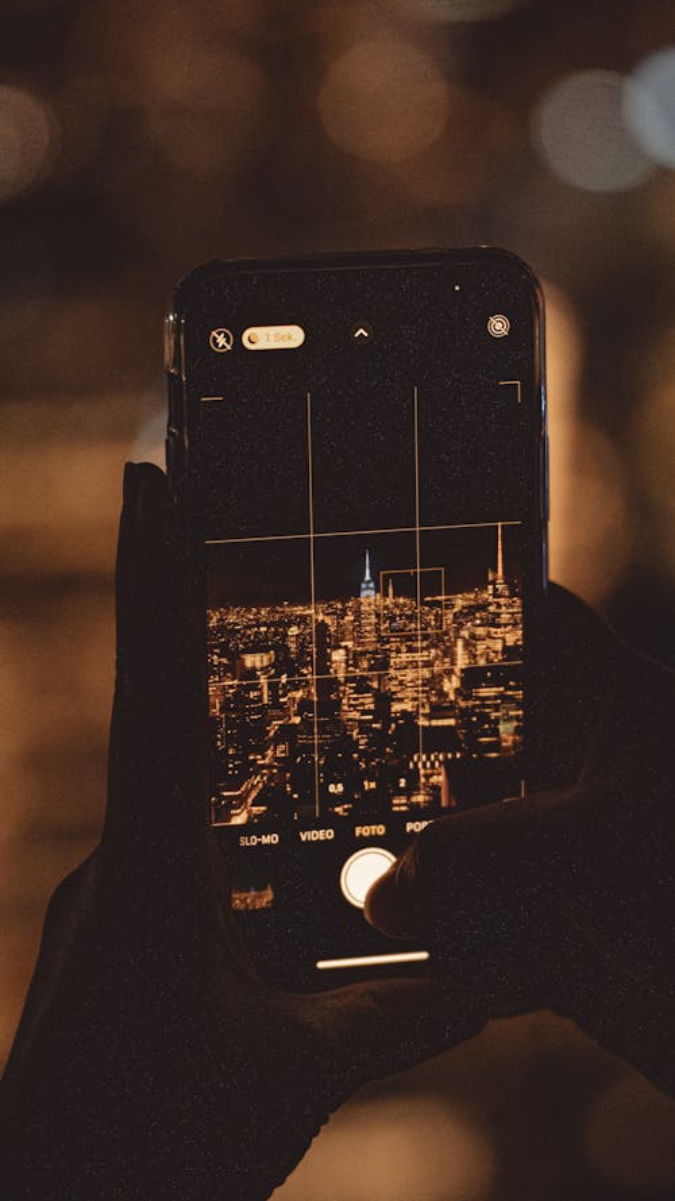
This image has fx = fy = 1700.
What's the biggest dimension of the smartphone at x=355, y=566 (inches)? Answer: 5.7 inches
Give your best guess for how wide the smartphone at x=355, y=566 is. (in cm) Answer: 6.9 centimetres
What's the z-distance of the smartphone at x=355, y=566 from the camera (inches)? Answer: 13.4 inches
